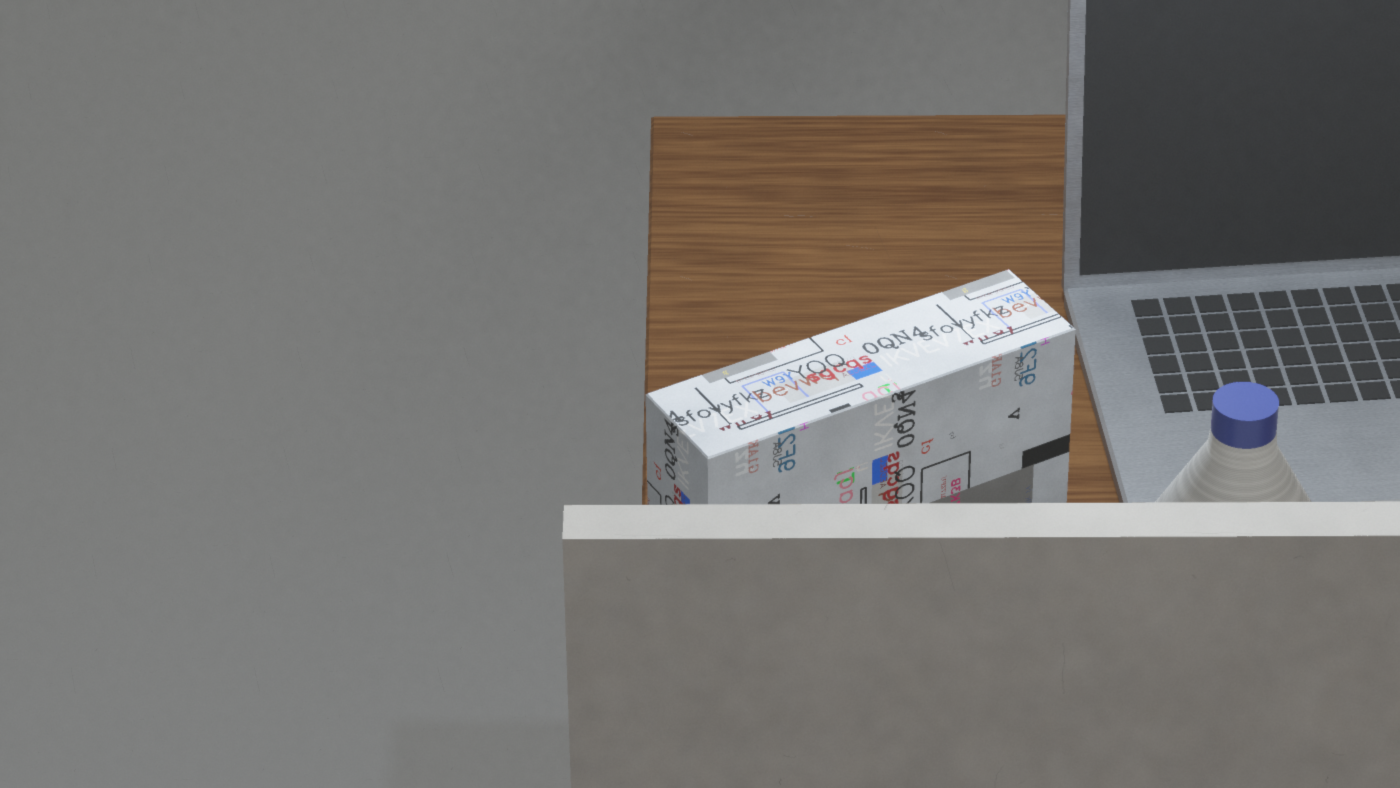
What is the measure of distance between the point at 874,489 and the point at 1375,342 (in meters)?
0.590

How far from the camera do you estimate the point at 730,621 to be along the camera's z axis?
1609 mm

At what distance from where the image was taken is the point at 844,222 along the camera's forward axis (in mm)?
2674

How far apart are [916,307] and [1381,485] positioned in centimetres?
46.3

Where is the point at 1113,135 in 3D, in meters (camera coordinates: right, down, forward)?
(0.239, -0.150, 2.547)

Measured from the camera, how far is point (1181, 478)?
202.8 cm

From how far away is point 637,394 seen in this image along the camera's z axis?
396.1 cm

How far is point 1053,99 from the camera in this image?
14.283 feet

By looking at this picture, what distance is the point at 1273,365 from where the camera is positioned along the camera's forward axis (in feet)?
8.296

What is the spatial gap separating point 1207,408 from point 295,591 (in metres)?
1.402

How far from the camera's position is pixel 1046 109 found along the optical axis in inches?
170.82

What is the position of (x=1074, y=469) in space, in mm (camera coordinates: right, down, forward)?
(210, 42, 2472)

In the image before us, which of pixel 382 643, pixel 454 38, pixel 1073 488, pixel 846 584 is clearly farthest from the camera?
pixel 454 38

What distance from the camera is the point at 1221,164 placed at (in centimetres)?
256.3

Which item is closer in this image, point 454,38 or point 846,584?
point 846,584

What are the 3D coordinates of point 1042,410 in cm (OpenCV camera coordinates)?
(16.2, 0.8, 208.0)

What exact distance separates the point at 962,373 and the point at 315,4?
2555 millimetres

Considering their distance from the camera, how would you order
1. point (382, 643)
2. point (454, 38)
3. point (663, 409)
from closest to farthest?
1. point (663, 409)
2. point (382, 643)
3. point (454, 38)

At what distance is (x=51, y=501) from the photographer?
3841mm

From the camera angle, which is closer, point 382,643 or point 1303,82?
point 1303,82

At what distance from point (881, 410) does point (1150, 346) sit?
0.550 meters

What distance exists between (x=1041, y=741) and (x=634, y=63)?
2816mm

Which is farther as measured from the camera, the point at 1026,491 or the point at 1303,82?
the point at 1303,82
